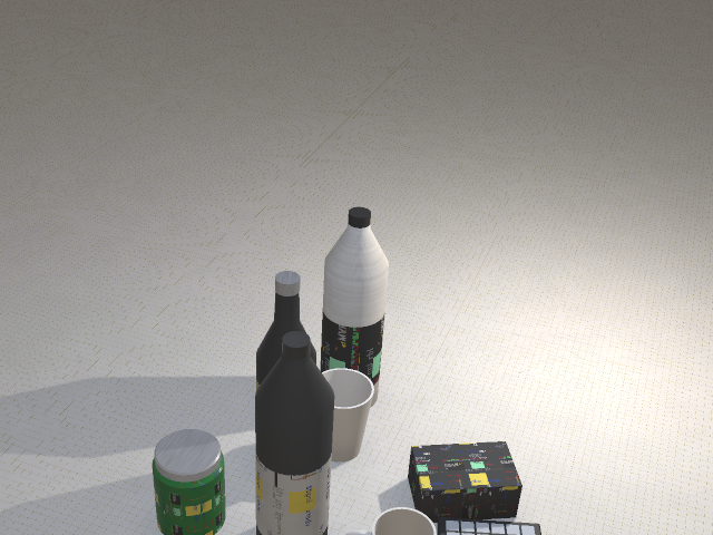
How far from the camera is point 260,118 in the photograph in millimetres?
2254

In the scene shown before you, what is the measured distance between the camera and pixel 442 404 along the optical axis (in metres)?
1.394

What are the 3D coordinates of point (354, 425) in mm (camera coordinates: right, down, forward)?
(-2, 209, 1238)

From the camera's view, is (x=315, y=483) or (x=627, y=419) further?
(x=627, y=419)

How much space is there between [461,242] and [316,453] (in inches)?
33.34

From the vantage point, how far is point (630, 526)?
120.7cm

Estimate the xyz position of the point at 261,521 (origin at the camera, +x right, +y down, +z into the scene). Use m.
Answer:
(-0.113, 0.299, 1.102)

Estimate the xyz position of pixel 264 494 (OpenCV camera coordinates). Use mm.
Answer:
(-106, 260, 1072)

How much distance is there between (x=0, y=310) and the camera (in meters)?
1.536

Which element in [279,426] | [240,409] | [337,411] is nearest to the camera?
[279,426]

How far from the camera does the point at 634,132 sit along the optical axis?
230.4 centimetres

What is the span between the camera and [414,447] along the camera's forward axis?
122.6 centimetres

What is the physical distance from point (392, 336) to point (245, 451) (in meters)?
0.354

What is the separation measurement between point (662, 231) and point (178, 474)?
1189 millimetres

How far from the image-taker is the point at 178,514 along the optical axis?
3.652 ft

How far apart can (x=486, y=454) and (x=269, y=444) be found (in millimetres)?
336

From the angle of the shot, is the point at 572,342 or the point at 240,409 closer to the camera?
the point at 240,409

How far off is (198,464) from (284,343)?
0.217m

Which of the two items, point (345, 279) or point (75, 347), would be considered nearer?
point (345, 279)

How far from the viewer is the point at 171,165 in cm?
201.6

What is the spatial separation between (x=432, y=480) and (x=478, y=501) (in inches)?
2.55

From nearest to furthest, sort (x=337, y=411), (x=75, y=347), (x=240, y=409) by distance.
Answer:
(x=337, y=411) < (x=240, y=409) < (x=75, y=347)

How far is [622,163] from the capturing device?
214.6 centimetres
